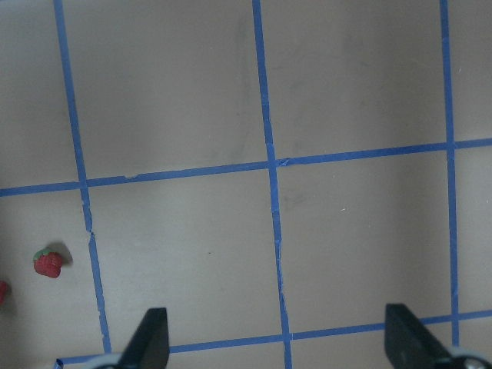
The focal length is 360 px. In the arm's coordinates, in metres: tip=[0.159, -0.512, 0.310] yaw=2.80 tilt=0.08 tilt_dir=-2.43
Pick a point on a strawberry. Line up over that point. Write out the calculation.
Strawberry: at (48, 261)
Where the gripper would land: (250, 220)
Error right in the image ≈ -0.249 m
Error up in the image ≈ -0.039 m
Image right, in the arm's axes = (cos(yaw), sin(yaw)) = (cos(2.80), sin(2.80)) = (-0.942, 0.335)
Image up, in the arm's axes = (-sin(yaw), cos(yaw)) = (-0.335, -0.942)
Move = error right × image right + error up × image up = -0.249 × (-0.942, 0.335) + (-0.039) × (-0.335, -0.942) = (0.248, -0.047) m
New position = tip + move = (0.159, -0.512) + (0.248, -0.047) = (0.407, -0.559) m
Distance to move = √(0.248² + (-0.047)²) = 0.252 m
Lined up before the move (within 0.02 m)? 0.252 ≥ 0.02, so no
